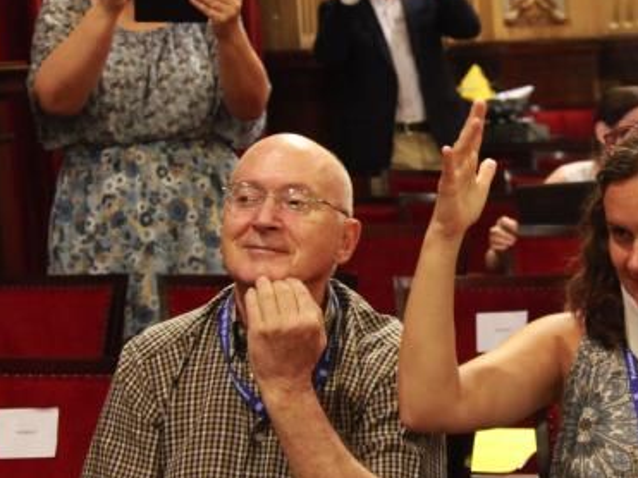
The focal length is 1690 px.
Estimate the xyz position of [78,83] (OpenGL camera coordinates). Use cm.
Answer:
(-47, 30, -340)

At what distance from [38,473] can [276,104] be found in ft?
15.0

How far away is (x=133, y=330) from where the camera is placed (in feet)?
11.7

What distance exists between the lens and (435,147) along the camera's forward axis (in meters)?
5.88

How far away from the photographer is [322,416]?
6.81 feet

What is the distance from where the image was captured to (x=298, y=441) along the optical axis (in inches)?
81.1

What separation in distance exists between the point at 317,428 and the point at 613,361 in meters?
0.44

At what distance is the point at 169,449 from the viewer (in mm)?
2253

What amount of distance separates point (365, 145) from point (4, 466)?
11.3 feet

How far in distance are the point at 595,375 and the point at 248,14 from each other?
183 inches

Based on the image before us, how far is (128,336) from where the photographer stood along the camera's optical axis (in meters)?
3.55

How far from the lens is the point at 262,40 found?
710cm

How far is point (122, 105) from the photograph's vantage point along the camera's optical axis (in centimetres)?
351

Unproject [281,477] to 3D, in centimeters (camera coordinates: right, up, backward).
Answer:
(-5, -31, -219)

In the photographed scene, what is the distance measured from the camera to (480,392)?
2.22m

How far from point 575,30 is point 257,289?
7.20 meters

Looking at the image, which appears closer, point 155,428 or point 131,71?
point 155,428

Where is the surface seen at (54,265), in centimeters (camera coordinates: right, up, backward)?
(-55, -6, -361)

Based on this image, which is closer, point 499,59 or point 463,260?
point 463,260

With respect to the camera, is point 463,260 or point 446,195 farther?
point 463,260

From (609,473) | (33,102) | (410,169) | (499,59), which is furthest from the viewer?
(499,59)

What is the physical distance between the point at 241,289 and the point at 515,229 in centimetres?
141

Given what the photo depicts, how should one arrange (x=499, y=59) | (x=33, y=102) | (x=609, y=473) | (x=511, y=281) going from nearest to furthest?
(x=609, y=473) < (x=511, y=281) < (x=33, y=102) < (x=499, y=59)
